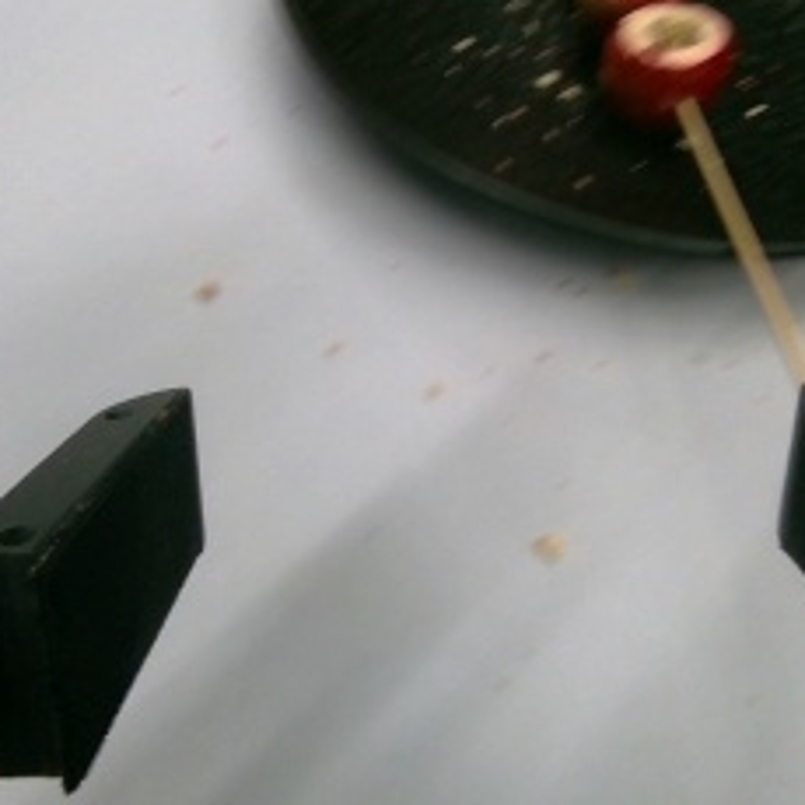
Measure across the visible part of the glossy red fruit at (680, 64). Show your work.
Physical span ≈ 3.2 cm
Edges: (603, 64), (733, 64)
Apparent span = 733 − 603 = 130 px
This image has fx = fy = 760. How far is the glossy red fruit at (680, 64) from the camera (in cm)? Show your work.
Depth = focal length × physical span ÷ apparent span = 760 × 3.2 ÷ 130 = 18.7 cm
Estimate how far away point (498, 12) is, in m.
0.219
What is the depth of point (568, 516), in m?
0.153
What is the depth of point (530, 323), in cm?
17.6
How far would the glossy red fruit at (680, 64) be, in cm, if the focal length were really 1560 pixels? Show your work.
Depth = focal length × physical span ÷ apparent span = 1560 × 3.2 ÷ 130 = 38.4 cm
